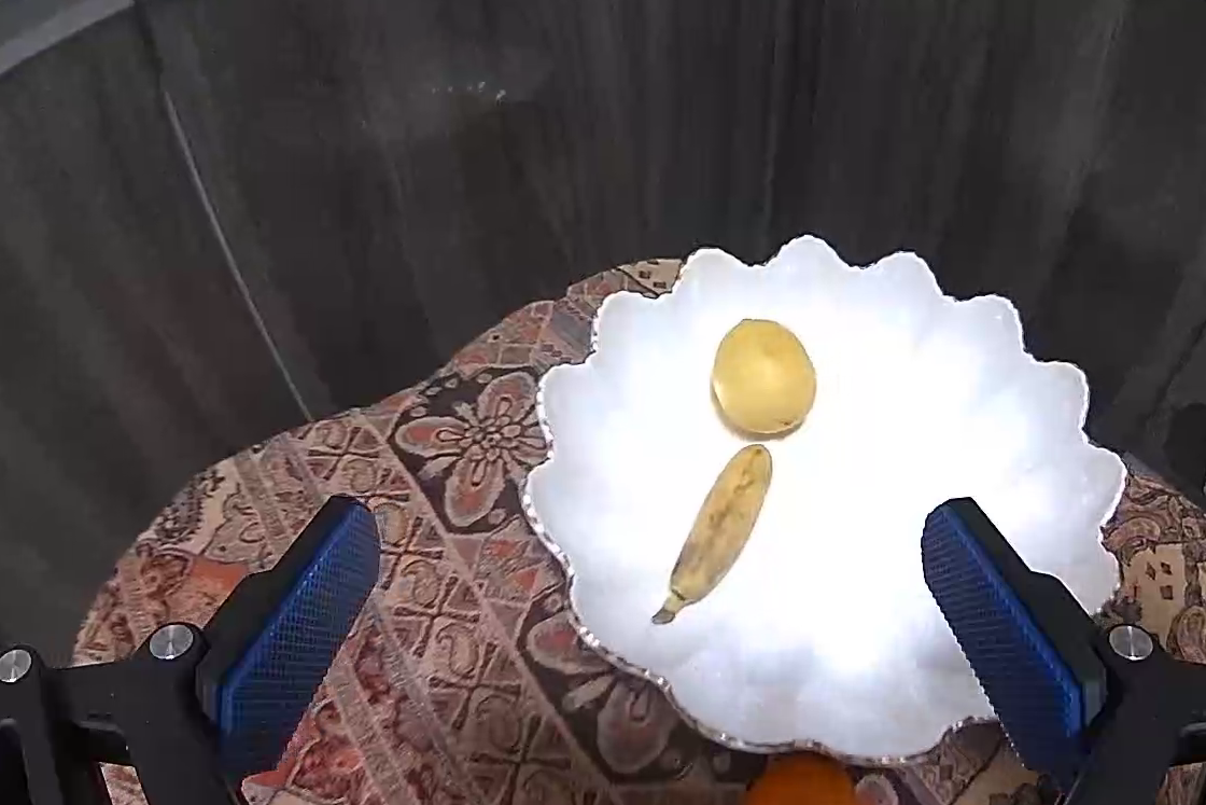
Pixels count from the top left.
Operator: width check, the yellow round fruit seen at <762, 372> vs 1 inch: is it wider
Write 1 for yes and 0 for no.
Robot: 1
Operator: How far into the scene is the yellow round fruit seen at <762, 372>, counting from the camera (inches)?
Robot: Estimated at 13.2 inches.
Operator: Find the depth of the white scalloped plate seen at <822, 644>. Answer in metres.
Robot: Roughly 0.269 metres.
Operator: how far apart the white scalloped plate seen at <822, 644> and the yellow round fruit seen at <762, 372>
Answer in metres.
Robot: Looks like 0.140 metres.
